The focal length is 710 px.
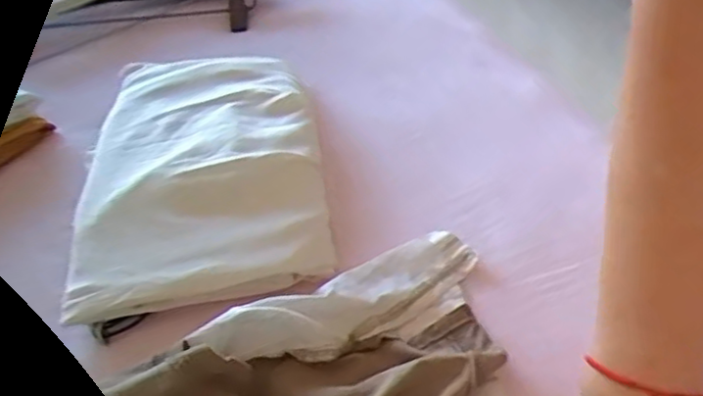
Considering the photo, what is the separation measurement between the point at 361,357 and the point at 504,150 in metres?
0.222

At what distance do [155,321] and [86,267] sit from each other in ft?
0.179

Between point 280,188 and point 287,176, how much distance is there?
0.037ft

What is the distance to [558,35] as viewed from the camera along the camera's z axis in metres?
1.632

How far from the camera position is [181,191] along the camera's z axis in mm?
481

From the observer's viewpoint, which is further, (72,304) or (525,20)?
(525,20)

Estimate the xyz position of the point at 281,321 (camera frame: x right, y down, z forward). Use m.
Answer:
(-0.040, 0.070, 0.404)

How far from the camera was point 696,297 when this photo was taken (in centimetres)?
29.1

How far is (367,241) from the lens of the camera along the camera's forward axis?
1.534 feet

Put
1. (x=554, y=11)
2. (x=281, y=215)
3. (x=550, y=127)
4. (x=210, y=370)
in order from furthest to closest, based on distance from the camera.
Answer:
(x=554, y=11) → (x=550, y=127) → (x=281, y=215) → (x=210, y=370)

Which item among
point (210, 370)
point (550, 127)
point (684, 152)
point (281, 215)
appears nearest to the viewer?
point (684, 152)

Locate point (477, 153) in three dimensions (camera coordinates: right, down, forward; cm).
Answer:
(9.7, -3.4, 54.6)

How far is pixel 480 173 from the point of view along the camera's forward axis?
522 mm

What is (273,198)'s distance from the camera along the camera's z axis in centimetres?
48.3

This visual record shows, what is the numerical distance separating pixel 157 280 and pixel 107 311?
34mm

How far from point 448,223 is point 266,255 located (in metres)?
0.127

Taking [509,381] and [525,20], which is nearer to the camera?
[509,381]

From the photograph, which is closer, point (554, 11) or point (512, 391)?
point (512, 391)

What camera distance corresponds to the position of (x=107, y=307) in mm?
426

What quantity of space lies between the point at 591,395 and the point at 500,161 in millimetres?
242

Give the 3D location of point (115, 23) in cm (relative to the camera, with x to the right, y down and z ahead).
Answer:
(-25.3, -18.7, 75.9)

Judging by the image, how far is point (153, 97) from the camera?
590 millimetres

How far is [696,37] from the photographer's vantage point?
0.282 metres
